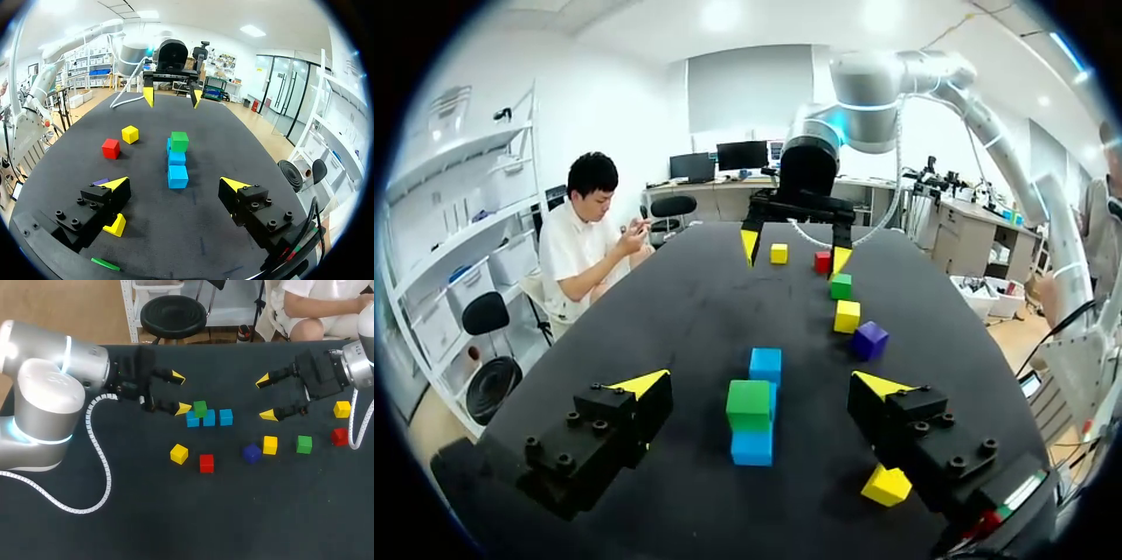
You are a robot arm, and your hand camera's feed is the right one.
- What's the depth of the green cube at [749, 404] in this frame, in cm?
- I'd estimate 16.1 cm.
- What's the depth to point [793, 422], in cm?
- 20.1 cm or so.
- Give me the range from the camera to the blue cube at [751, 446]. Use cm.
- It's about 15.4 cm away.
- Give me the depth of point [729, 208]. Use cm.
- Approximately 284.4 cm.
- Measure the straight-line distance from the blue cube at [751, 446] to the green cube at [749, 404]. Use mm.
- I'd say 35 mm.
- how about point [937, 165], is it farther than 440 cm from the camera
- no
